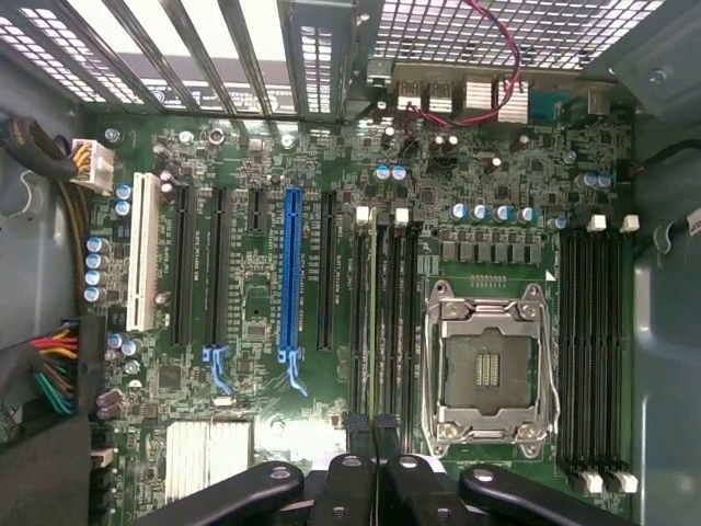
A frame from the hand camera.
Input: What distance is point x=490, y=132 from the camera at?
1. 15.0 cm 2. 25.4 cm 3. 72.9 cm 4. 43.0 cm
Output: 2
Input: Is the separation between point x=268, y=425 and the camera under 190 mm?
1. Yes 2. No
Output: 2
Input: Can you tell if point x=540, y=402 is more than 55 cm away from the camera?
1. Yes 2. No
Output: 2
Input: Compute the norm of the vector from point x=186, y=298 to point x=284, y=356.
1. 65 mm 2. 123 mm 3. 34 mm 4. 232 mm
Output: 1
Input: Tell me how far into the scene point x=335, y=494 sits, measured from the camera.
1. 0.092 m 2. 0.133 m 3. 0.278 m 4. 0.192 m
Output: 1
